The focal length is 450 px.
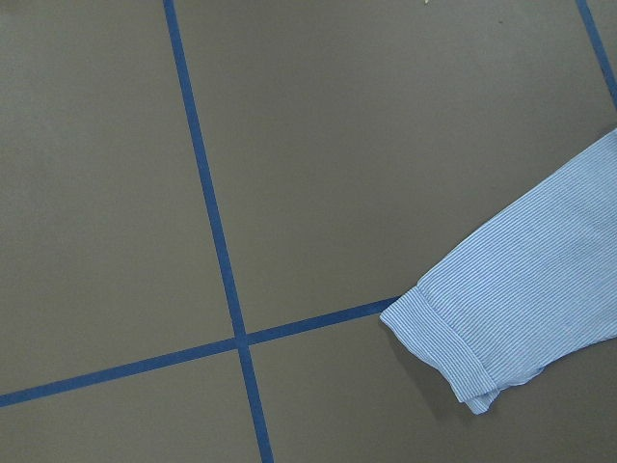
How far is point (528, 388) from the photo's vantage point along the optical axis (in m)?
0.39

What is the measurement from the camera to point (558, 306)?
1.310ft

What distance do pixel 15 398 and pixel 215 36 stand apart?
0.38 meters

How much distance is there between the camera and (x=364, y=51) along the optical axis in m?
0.44

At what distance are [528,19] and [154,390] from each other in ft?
1.64

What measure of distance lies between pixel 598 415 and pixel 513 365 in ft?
0.29

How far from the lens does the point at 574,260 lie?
16.01 inches

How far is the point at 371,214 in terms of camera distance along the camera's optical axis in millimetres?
415

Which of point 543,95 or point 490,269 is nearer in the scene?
point 490,269

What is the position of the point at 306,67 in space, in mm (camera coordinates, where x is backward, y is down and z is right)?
(-437, -163, -3)

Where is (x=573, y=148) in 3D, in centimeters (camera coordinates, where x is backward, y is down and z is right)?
(-42.4, -8.2, 25.0)

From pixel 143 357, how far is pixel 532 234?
36.8 cm

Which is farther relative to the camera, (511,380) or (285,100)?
(285,100)

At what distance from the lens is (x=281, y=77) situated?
0.43 metres

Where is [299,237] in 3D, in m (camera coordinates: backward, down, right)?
(-0.412, 0.003, -0.009)

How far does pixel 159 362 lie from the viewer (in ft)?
1.30

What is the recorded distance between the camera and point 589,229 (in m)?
0.41

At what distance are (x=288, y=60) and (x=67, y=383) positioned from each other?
1.184ft

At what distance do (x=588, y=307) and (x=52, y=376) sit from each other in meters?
0.48

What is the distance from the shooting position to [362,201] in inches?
16.41

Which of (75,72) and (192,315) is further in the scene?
(75,72)
